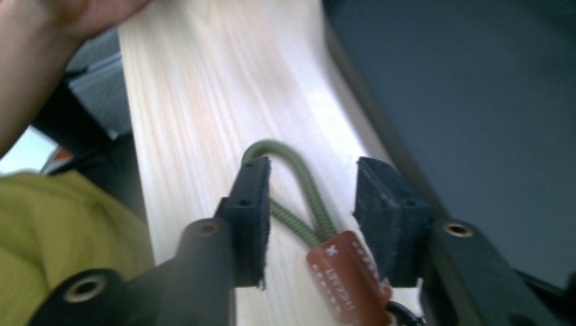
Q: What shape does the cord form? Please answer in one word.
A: Loop
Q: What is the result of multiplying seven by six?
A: Seven multiplied by six is forty-two.
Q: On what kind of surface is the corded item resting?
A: It is resting on a light-coloured surface with a wood grain.
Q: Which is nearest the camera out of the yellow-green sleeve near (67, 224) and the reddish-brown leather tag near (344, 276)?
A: reddish-brown leather tag
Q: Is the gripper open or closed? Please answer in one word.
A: Open
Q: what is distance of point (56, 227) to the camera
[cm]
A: 20.5
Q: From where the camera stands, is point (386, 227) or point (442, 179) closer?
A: point (386, 227)
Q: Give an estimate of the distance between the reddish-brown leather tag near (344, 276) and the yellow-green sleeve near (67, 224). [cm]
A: 19.8
